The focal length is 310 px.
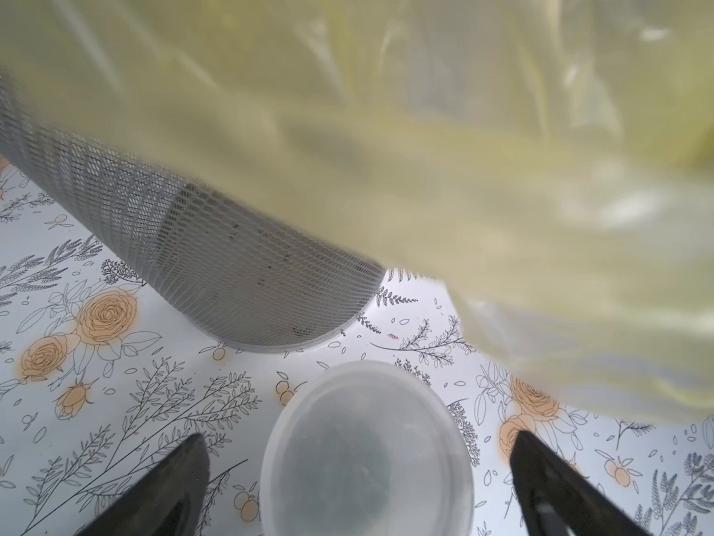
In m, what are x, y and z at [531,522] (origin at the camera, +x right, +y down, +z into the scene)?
(0.047, 0.064, 0.085)

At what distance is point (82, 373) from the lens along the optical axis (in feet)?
0.702

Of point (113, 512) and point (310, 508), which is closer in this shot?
point (113, 512)

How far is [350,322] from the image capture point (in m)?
0.252

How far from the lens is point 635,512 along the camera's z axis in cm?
21.2

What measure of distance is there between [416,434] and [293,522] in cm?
4.4

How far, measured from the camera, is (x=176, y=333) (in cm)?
23.3

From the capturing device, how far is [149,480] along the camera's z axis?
0.074 m

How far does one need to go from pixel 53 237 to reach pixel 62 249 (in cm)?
1.5

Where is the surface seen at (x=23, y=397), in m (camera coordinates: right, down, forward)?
(-0.215, 0.078, 0.203)

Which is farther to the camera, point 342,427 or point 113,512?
point 342,427

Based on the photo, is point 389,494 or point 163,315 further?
point 163,315

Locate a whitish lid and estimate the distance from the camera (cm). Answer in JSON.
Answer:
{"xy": [366, 455], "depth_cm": 10.1}

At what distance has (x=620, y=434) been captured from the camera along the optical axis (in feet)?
0.770

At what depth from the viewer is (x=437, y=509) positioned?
0.095 metres

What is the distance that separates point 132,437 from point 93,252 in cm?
14.6

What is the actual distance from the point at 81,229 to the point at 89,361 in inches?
4.45

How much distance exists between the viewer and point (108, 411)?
0.205m
